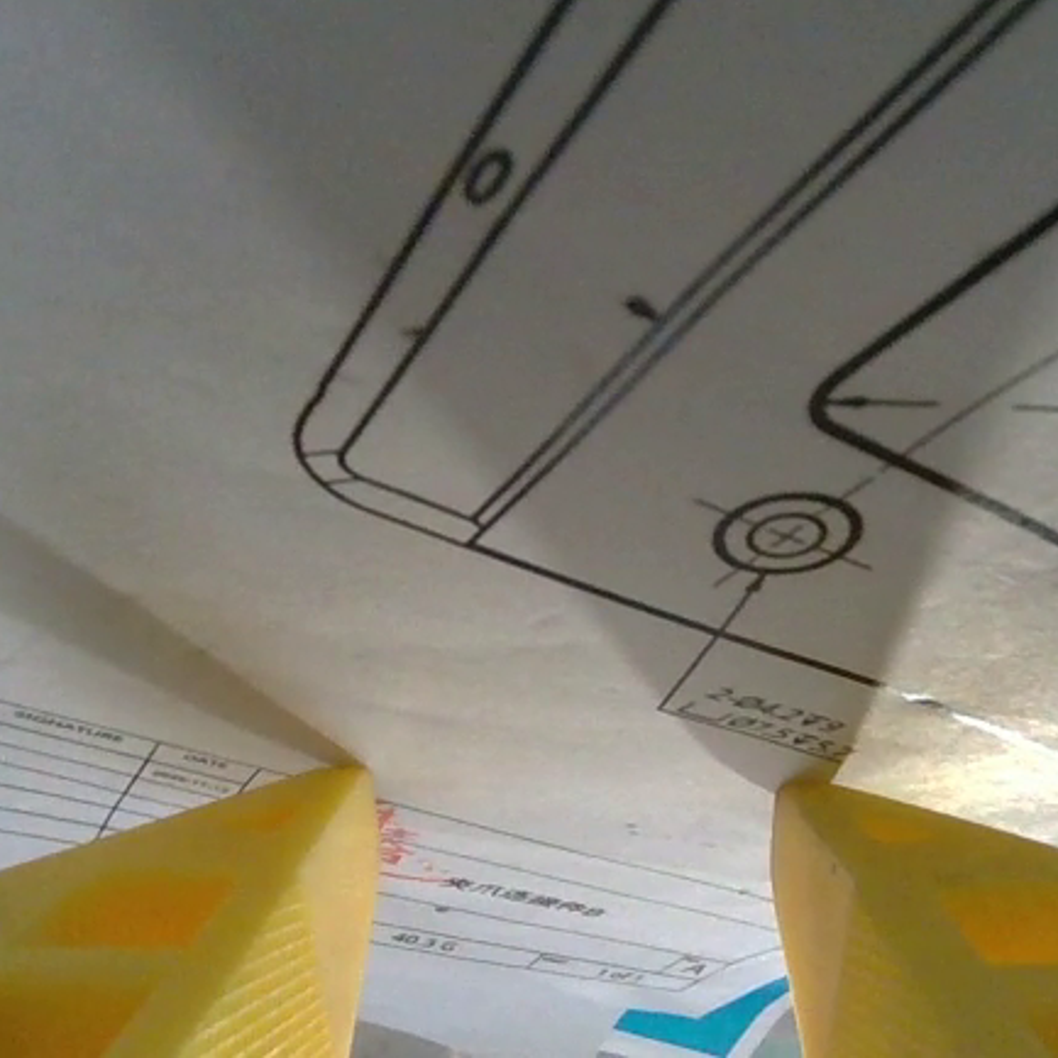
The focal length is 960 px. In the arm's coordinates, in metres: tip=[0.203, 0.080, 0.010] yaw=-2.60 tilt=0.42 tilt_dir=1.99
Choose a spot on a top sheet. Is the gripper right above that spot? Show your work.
Top sheet: at (766, 252)
Spot straight below the gripper: (579, 803)
Error right in the picture ≈ 0.009 m
Error up in the picture ≈ 0.061 m
Picture right, in the arm's axes = (cos(yaw), sin(yaw)) = (cos(-2.60), sin(-2.60)) = (-0.857, -0.516)
Picture up, in the arm's axes = (-sin(yaw), cos(yaw)) = (0.516, -0.857)
Move = error right * picture right + error up * picture up = 0.009 * (-0.857, -0.516) + 0.061 * (0.516, -0.857) = (0.024, -0.057) m
Goal = tip + move = (0.203, 0.080) + (0.024, -0.057) = (0.227, 0.023) m
Length of the move = sqrt(0.024^2 + (-0.057)^2) = 0.062 m
Lined up (within 0.02 m)? 0.062 >= 0.02, so no
